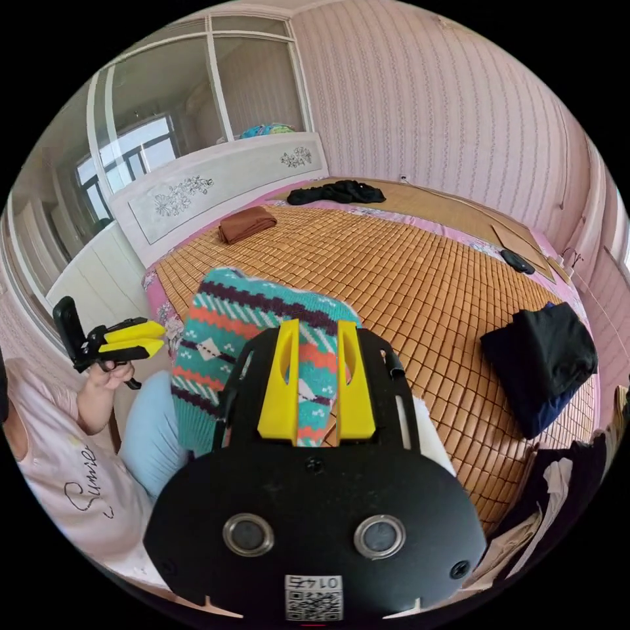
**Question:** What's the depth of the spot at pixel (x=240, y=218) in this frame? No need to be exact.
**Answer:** Approximately 0.78 meters

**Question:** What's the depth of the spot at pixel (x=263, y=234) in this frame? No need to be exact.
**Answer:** Approximately 0.73 meters

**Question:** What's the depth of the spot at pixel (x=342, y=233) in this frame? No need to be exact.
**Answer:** Approximately 0.64 meters

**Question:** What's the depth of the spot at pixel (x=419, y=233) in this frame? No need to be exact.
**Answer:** Approximately 0.61 meters

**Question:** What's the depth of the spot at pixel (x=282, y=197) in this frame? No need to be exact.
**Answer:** Approximately 1.16 meters

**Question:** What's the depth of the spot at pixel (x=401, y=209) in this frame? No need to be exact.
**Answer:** Approximately 0.81 meters

